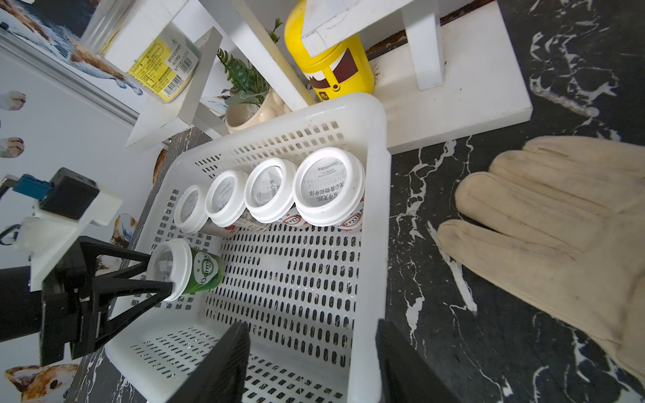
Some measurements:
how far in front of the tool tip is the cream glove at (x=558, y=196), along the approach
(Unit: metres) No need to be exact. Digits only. 0.10
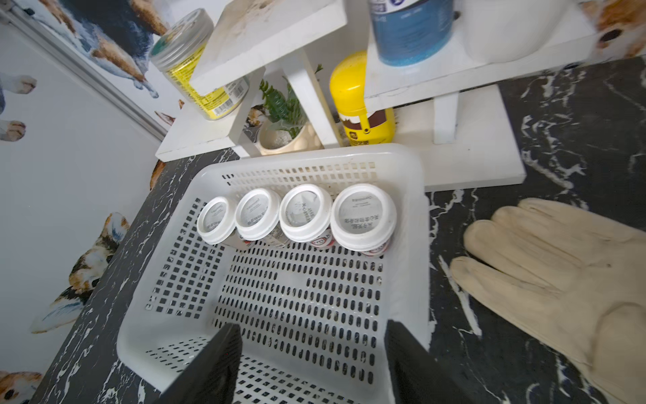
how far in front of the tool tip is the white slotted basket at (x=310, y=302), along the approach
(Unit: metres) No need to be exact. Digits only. 0.15
